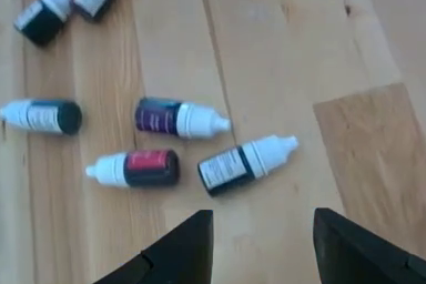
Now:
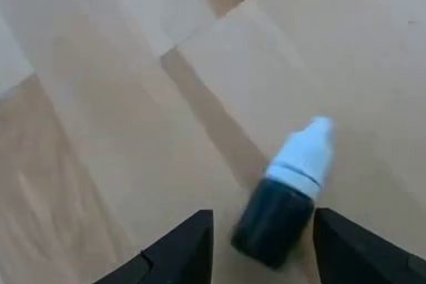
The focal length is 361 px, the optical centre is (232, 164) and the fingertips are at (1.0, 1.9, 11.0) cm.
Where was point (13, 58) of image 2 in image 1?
[386, 63]
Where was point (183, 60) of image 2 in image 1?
out of view
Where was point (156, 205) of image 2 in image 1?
out of view
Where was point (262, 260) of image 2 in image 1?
out of view
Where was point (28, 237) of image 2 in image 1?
[378, 206]
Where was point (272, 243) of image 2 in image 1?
out of view
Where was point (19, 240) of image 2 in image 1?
[370, 205]
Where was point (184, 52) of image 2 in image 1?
out of view
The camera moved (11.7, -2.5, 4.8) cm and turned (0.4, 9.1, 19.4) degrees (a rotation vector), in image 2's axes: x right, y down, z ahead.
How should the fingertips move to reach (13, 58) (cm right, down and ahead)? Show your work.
Same point in image 1: (386, 63)
Lens distortion: small
Without the rotation = (386, 63) rotated by (-0.4, -9.1, -19.4) degrees = (284, 36)
Disparity in x = 284 - 13 = 271 px
Pixels from centre = 284 - 232 = 52 px
Depth = (focal length × move right - pixels from centre × move ahead) / disparity = (361 × 11.7 - 52 × 4.8) / 271 = (4223.7 - 249.6) / 271 = 3974.1 / 271 = 14.7 cm
Right of the camera ≈ -9.1 cm
Down from the camera ≈ -4.4 cm
From the fingertips = (right, down, depth) - fingertips = (-9.1, -4.4, 14.7) - (1.0, 1.9, 11.0) = (-10.1, -6.3, 3.7) cm
Would the fingertips close on that exact spot? no
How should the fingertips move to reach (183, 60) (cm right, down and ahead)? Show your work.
Same point in image 1: out of view, so can't triangulate
Estimated depth ≈ 13.5 cm
Right of the camera = (x - centre x) × depth / focal length = (183 - 232) × 13.5 / 361 = -1.8 cm
Down from the camera = (y - centre y) × depth / focal length = (60 - 164) × 13.5 / 361 = -3.9 cm
From the fingertips = (right, down, depth) - fingertips = (-1.8, -3.9, 13.5) - (1.0, 1.9, 11.0) = (-2.8, -5.8, 2.5) cm
Would the fingertips close on that exact spot? no
